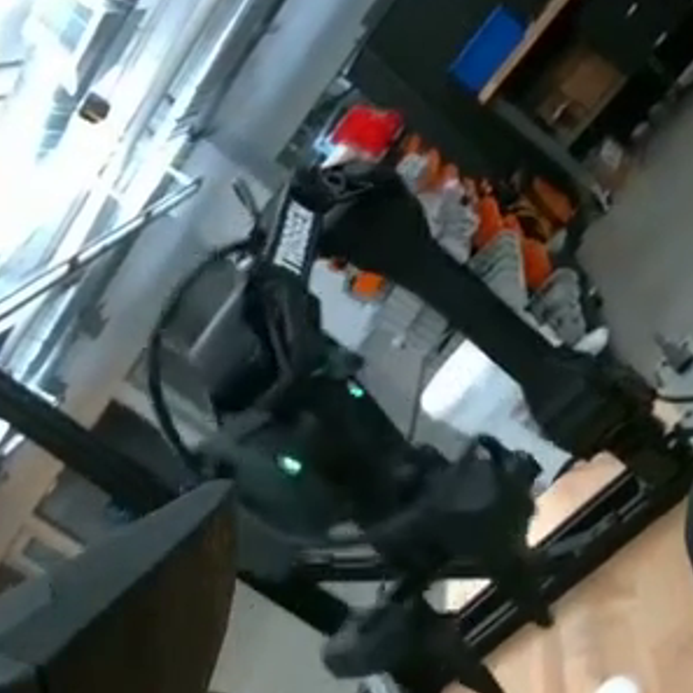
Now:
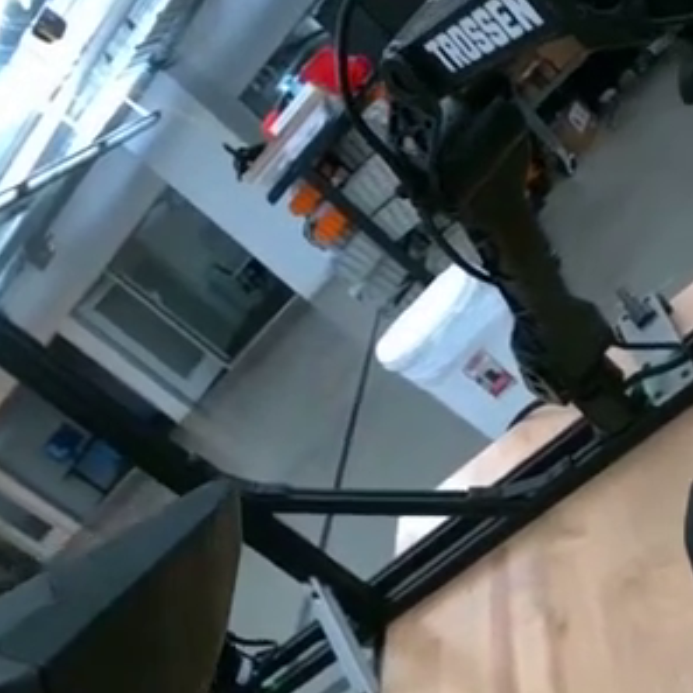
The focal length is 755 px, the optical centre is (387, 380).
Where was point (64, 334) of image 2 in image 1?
[119, 399]
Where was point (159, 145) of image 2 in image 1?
[201, 211]
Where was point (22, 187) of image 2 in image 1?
[73, 261]
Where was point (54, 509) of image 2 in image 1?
hidden
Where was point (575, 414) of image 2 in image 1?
[618, 466]
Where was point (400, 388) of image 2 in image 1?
[447, 439]
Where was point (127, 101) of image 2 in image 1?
[170, 171]
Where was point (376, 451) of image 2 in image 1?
hidden
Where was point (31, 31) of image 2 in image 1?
[77, 114]
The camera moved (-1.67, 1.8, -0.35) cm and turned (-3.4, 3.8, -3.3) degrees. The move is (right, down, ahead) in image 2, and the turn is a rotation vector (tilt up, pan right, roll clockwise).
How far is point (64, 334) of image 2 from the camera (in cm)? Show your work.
Same point in image 1: (119, 399)
Lens distortion: small
Without the rotation = (119, 399) rotated by (3.4, -3.8, 3.3) degrees = (62, 337)
Parallax in y = 337 − 334 = 3 px, too small to triangulate
Depth by eye ≈ 519.0 cm
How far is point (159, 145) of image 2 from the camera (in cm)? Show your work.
Same point in image 1: (201, 211)
Lens distortion: small
Without the rotation = (201, 211) rotated by (3.4, -3.8, 3.3) degrees = (155, 147)
Parallax in x = 155 − 159 = -4 px, too small to triangulate
Depth by eye ≈ 509.7 cm
